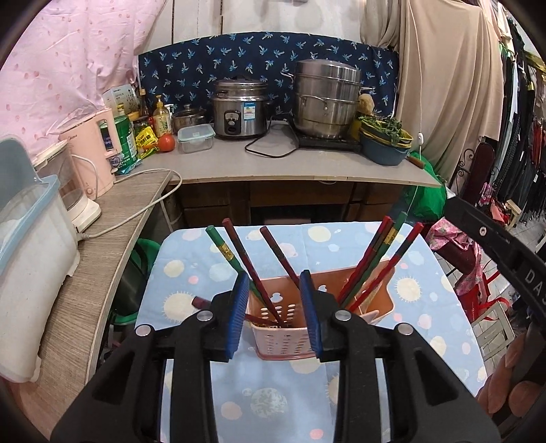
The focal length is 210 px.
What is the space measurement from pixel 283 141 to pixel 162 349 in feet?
2.895

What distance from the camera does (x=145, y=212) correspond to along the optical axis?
428mm

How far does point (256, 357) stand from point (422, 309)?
1.074ft

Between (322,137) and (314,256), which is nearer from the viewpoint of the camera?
(314,256)

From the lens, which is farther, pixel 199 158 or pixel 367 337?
pixel 199 158

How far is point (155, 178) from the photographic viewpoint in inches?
21.54

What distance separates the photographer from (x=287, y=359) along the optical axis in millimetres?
268

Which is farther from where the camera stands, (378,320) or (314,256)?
(314,256)

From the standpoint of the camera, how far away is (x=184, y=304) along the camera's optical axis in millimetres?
335

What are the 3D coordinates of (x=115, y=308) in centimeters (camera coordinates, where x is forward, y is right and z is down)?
(41.6, -43.4, 23.9)

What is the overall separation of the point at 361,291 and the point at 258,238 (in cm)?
26.5

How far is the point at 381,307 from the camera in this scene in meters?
0.248

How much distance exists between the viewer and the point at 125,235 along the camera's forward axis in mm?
368

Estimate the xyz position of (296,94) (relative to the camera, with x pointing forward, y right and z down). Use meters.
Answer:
(0.736, 0.090, -0.510)

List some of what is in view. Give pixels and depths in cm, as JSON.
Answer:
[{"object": "caddy", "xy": [290, 336], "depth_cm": 19.5}]

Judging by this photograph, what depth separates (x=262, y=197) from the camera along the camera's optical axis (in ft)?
2.600

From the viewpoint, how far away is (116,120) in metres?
0.513

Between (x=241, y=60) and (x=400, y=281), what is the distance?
3.662 ft
